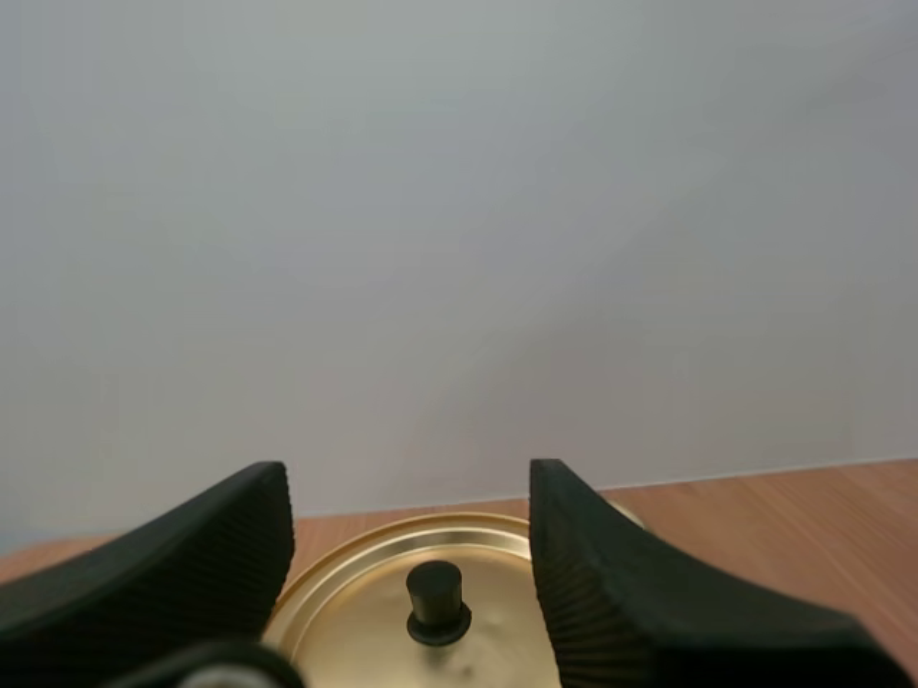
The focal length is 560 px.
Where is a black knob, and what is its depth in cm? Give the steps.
Location: (441, 619)
Endpoints: (412, 604), (463, 602)
Span in pixels = √((463 - 412)² + (604 - 602)²) = 51 px
True span ≈ 2.1 cm
Depth = focal length × true span / span in pixels = 560 × 2.1 / 51 = 23.1 cm
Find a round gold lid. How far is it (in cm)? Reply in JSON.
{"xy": [339, 622], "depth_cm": 25.2}
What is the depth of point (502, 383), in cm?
42.4
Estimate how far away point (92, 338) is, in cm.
39.2
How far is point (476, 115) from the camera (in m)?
0.363
